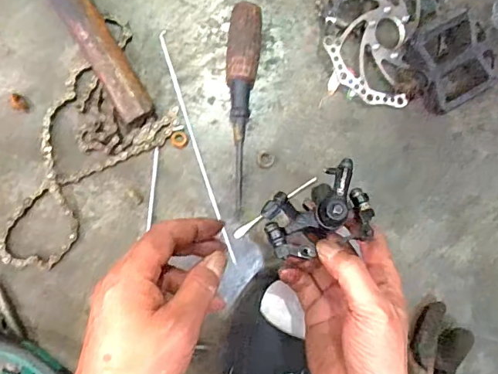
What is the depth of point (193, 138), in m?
0.444
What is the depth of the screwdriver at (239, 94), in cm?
43.6
